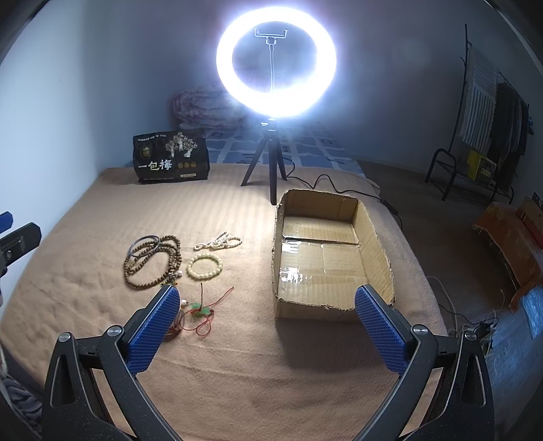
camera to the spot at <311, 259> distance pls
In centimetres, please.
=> 36.3cm
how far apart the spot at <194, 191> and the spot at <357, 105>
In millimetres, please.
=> 1627mm
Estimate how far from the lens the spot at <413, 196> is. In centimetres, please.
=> 131.3cm
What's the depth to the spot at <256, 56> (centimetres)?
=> 34.9cm
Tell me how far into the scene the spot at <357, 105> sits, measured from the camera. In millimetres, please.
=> 1453mm
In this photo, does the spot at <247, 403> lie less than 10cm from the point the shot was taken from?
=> no
